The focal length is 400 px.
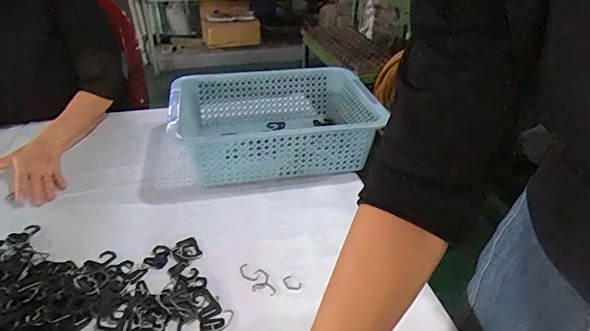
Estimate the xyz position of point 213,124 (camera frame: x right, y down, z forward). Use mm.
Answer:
(-187, -94, 924)

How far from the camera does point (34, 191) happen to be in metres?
0.707

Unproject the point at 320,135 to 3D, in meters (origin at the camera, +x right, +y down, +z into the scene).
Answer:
(0.045, -0.052, 0.701)

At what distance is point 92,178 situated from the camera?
741 mm

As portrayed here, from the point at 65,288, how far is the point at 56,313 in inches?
1.55

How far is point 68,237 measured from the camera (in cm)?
61.5

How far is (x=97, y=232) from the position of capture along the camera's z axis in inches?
24.63

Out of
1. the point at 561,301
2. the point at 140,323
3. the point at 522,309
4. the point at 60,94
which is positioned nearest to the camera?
the point at 561,301

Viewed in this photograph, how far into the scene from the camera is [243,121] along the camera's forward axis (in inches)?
36.59

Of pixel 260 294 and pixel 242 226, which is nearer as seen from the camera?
pixel 260 294

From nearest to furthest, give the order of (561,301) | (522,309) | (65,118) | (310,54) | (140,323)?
(561,301), (522,309), (140,323), (65,118), (310,54)

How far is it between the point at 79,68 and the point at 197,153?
42.9 cm

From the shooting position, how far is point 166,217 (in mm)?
664

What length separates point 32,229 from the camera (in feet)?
2.058

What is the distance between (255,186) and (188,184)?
4.82 inches

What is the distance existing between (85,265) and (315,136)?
1.326ft

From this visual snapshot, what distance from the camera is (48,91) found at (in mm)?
871

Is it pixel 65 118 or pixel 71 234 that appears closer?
pixel 71 234

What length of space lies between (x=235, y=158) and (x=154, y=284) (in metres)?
0.251

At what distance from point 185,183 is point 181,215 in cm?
9.6

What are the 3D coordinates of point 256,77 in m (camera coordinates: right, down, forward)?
(-0.087, -0.196, 0.905)

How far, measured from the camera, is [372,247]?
32.6cm

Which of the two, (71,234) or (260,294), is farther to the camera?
(71,234)
